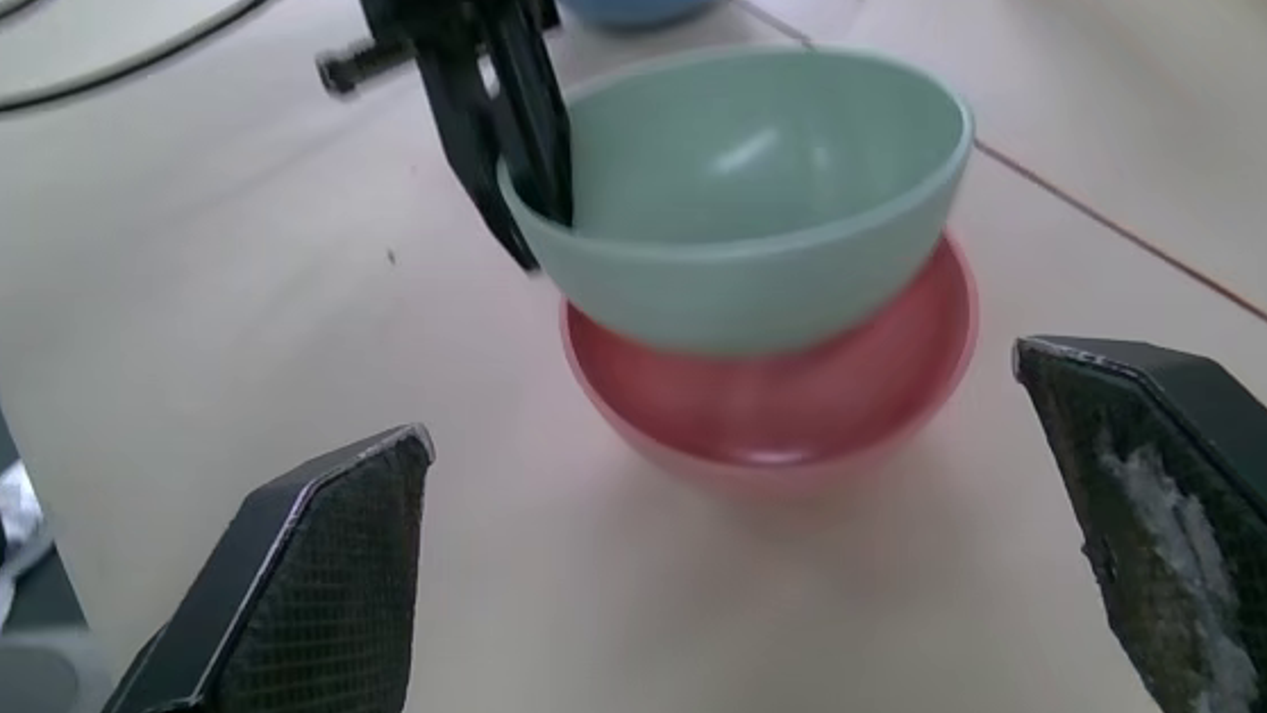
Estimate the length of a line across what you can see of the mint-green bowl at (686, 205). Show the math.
Real span ≈ 11.6 cm
Endpoints: (513, 214), (955, 192)
Span in the image = √((955 - 513)² + (214 - 192)²) = 443 px
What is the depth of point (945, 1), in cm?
45.9
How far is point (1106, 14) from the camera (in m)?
0.447
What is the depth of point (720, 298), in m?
0.220
